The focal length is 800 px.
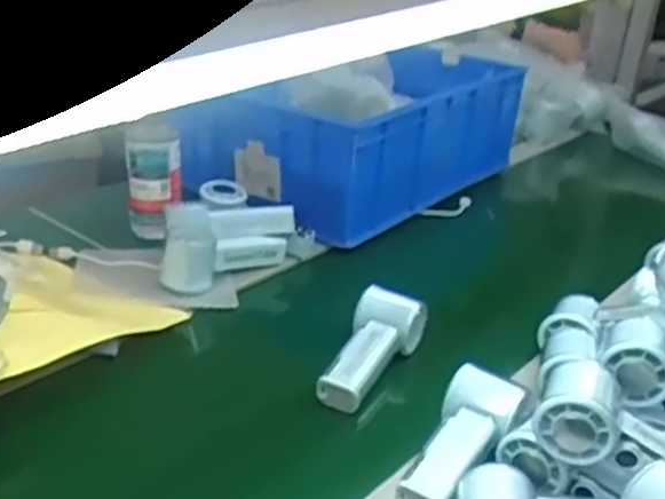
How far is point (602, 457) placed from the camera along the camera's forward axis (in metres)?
0.58

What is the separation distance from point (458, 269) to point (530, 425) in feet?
1.95

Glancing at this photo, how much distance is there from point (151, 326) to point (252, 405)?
0.17 metres

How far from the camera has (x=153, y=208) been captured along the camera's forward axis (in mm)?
1005

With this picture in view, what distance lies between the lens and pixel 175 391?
34.36 inches

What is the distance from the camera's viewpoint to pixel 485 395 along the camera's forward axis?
68.8cm

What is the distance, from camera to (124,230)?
3.706ft

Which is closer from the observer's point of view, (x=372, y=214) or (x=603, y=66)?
(x=372, y=214)

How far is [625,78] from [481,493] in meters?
1.44

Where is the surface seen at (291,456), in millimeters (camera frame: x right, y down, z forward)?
(-46, 232, 899)

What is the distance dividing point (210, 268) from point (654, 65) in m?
1.69

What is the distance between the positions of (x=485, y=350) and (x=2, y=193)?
0.74 metres

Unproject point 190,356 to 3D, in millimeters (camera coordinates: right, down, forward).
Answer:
(-155, 117, 873)

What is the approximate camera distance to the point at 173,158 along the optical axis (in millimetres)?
975

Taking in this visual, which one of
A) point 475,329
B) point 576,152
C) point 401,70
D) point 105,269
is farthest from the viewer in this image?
point 576,152

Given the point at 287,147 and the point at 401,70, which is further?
the point at 401,70

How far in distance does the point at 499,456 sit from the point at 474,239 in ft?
1.92

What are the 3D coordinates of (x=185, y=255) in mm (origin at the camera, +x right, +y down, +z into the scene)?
(-160, 7, 873)

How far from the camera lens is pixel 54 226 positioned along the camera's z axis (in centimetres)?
111.6

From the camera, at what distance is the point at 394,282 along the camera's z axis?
3.683 feet

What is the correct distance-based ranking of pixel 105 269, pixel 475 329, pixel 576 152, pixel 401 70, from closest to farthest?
pixel 105 269, pixel 475 329, pixel 401 70, pixel 576 152

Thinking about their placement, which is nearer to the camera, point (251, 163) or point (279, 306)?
point (279, 306)

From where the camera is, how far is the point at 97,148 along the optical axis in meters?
1.09
